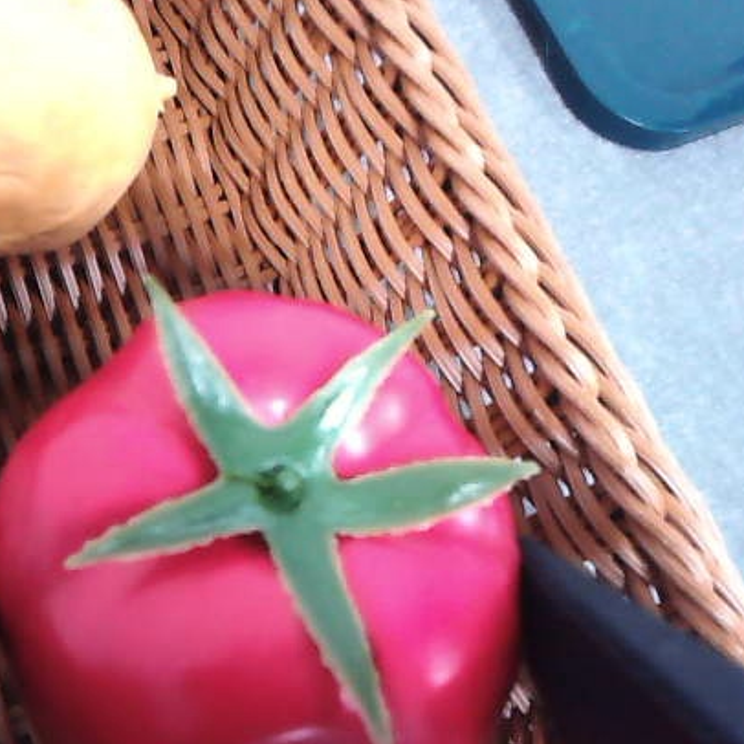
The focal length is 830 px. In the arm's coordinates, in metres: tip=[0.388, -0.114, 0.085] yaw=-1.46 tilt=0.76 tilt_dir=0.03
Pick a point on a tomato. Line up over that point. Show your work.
Tomato: pixel (262, 658)
Going straight down, the gripper lands at: (264, 565)
Offset right in the picture ≈ -0.003 m
Offset up in the picture ≈ -0.015 m
Picture right, in the arm's axes = (cos(yaw), sin(yaw)) = (cos(-1.46), sin(-1.46)) = (0.111, -0.994)
Picture up, in the arm's axes = (-sin(yaw), cos(yaw)) = (0.994, 0.111)
Move = offset right · picture right + offset up · picture up = -0.003 · (0.111, -0.994) + (-0.015) · (0.994, 0.111) = (-0.015, 0.001) m
New position = tip + move = (0.388, -0.114) + (-0.015, 0.001) = (0.373, -0.113) m
Distance to move = √((-0.015)² + 0.001²) = 0.015 m
Lined up before the move (within 0.02 m)? 0.015 < 0.02, so yes
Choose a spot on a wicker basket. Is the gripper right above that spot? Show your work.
Wicker basket: pixel (501, 253)
Going straight down, the gripper lands at: (264, 565)
Offset right in the picture ≈ 0.040 m
Offset up in the picture ≈ 0.051 m
Picture right, in the arm's axes = (cos(yaw), sin(yaw)) = (cos(-1.46), sin(-1.46)) = (0.111, -0.994)
Picture up, in the arm's axes = (-sin(yaw), cos(yaw)) = (0.994, 0.111)
Move = offset right · picture right + offset up · picture up = 0.040 · (0.111, -0.994) + 0.051 · (0.994, 0.111) = (0.055, -0.034) m
New position = tip + move = (0.388, -0.114) + (0.055, -0.034) = (0.443, -0.148) m
Distance to move = √(0.055² + (-0.034)²) = 0.065 m
Lined up (within 0.02 m)? 0.065 ≥ 0.02, so no
